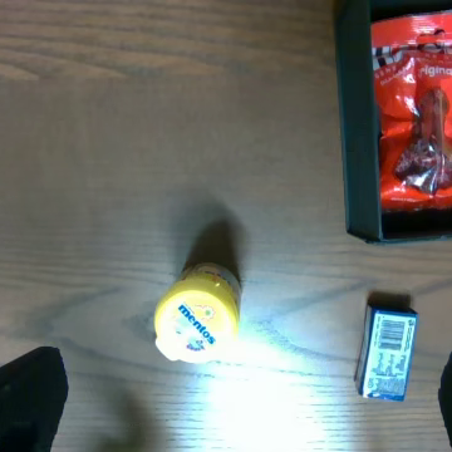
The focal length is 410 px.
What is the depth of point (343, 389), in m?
0.36
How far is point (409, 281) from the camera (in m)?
0.36
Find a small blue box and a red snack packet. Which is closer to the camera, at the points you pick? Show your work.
Small blue box: pixel (389, 333), depth ≈ 33.7 cm
Red snack packet: pixel (442, 50), depth ≈ 29.2 cm
Comparison: 29.2 < 33.7
Closer: red snack packet
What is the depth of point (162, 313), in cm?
26.6
